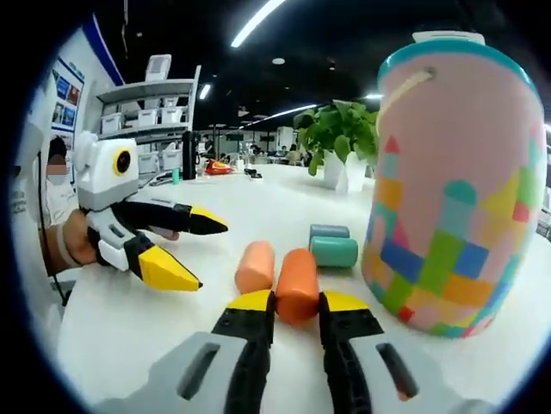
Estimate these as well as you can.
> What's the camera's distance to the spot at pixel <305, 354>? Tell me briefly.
The spot at pixel <305, 354> sits 8.3 cm from the camera.
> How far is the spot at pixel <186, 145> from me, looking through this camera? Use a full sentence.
The distance from the camera to the spot at pixel <186, 145> is 68.8 cm.
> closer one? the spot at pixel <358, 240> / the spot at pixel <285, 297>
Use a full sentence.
For the spot at pixel <358, 240> versus the spot at pixel <285, 297>, closer to the camera is the spot at pixel <285, 297>.
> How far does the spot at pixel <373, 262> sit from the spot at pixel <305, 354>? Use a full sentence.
A string stretched from the spot at pixel <305, 354> to the spot at pixel <373, 262> would measure 9.5 cm.
